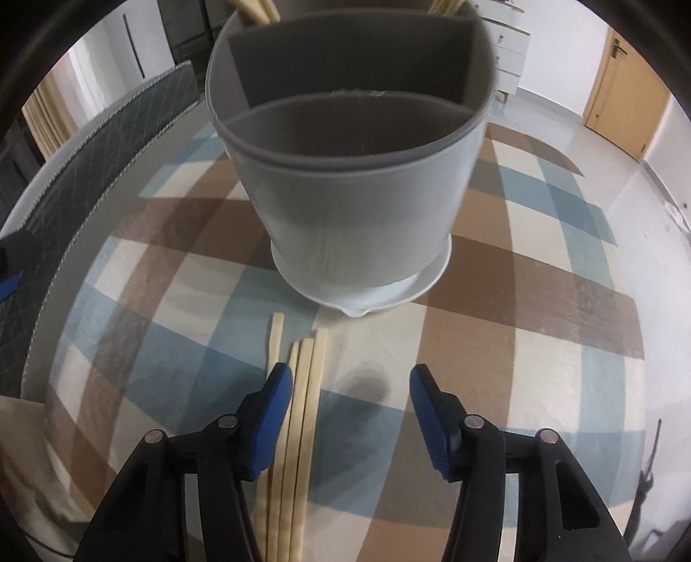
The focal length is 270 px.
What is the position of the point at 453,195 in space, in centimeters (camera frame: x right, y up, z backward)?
(3.8, 4.0, -9.1)

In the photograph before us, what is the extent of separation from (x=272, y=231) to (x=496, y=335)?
0.452 ft

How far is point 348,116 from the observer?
0.242ft

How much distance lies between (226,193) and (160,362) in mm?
160

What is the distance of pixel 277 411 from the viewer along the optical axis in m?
0.09

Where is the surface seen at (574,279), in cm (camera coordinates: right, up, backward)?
(18.0, 1.6, -16.1)

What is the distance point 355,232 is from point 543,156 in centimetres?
33.7

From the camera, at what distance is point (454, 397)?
0.09m

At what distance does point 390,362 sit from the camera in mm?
142

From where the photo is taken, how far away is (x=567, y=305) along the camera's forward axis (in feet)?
0.50

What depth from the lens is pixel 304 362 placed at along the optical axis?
0.14m

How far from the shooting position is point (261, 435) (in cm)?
7.4

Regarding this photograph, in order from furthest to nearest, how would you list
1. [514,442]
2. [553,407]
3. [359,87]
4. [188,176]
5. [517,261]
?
[188,176] > [517,261] > [553,407] > [359,87] > [514,442]

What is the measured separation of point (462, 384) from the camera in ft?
0.44

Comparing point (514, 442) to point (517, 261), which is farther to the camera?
point (517, 261)

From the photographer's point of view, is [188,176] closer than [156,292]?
No

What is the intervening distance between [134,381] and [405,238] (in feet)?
0.66

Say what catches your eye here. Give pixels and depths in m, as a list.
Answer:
- white dish (388, 294): 0.142 m
- checked cloth (540, 302): 0.154 m
- grey holder (350, 173): 0.066 m
